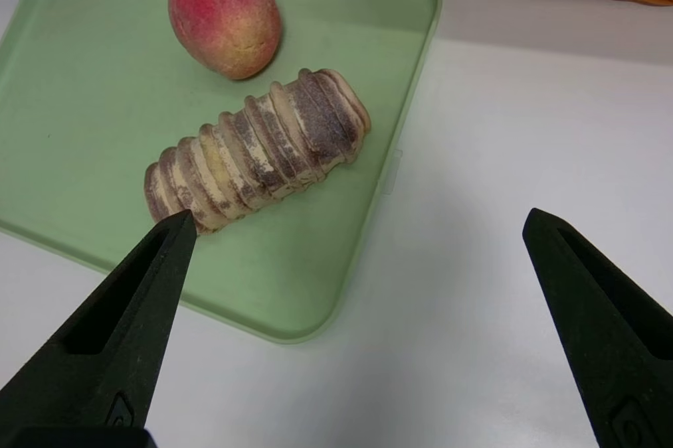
Operator: What distance separates the tray from the camera?
Robot: 35.8cm
Operator: What distance separates the striped bread roll from the camera?
Robot: 25.7cm
Operator: Tell me how wide the striped bread roll is.
Robot: 6.2cm
Operator: What's the span of the striped bread roll along its longest direction?
Robot: 14.8cm
